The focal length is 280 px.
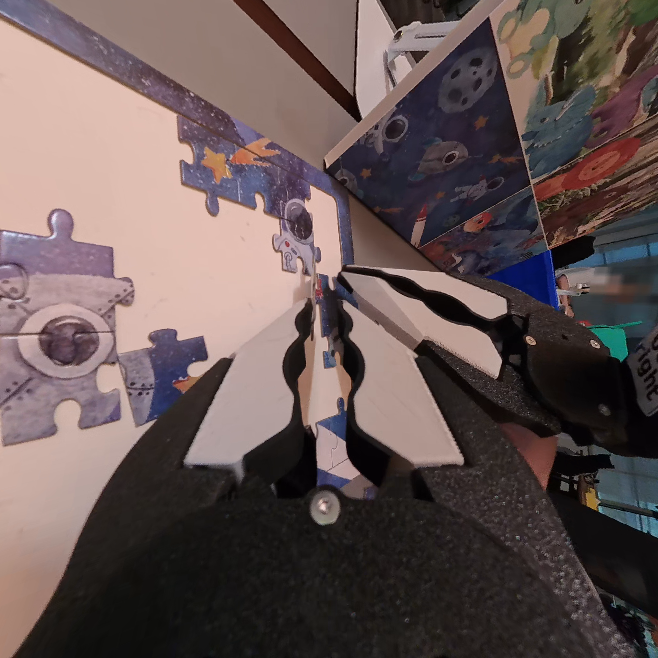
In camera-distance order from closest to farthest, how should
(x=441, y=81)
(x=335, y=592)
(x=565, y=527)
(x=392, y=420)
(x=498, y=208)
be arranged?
(x=335, y=592)
(x=392, y=420)
(x=441, y=81)
(x=498, y=208)
(x=565, y=527)

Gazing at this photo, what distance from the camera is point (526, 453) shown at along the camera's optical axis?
161mm

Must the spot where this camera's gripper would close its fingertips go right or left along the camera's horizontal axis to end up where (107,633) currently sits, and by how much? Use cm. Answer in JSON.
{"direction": "left", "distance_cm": 3.1}

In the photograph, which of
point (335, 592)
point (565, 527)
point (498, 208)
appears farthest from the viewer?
point (565, 527)

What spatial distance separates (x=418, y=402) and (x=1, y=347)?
0.122 metres

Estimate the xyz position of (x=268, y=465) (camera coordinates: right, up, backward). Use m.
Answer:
(-0.015, -0.033, -0.067)

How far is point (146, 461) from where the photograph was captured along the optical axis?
63 mm

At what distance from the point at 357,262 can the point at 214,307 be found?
0.420ft

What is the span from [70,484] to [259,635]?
8.9 centimetres

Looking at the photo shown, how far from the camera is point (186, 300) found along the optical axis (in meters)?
0.121

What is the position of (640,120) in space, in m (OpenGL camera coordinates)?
(0.225, 0.151, -0.199)

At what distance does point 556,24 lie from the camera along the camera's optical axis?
140 mm

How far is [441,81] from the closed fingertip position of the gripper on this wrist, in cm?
14.1

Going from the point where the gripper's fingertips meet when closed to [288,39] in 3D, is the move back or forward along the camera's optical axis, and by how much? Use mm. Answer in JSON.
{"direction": "forward", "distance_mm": 34}

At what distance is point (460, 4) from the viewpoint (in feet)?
9.469

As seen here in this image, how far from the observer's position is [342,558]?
4.5 centimetres

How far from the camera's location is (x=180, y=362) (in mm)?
116

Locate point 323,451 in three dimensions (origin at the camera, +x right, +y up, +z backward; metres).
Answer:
(-0.004, -0.077, -0.172)

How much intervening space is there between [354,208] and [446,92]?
9.0cm

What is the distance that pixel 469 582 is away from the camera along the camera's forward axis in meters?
0.043

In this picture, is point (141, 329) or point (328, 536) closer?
point (328, 536)

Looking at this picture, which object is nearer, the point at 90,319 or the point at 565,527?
the point at 90,319

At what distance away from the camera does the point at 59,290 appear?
0.090 meters

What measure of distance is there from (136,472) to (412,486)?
6.1 centimetres

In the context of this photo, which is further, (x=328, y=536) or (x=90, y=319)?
(x=90, y=319)

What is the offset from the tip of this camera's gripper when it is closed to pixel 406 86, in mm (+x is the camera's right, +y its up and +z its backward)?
(45, 126, -7)

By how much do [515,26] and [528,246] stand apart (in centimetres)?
25.3
